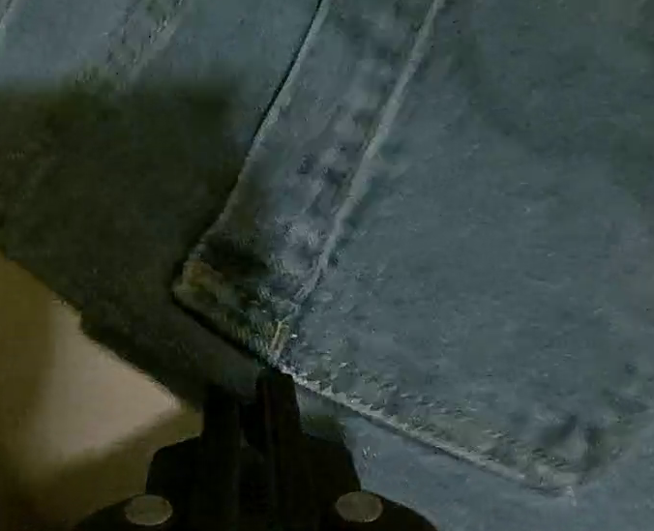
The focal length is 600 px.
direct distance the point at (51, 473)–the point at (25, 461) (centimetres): 3.7
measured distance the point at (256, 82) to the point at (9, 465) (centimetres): 69.3
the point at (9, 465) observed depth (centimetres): 62.6
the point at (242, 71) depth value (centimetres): 11.8
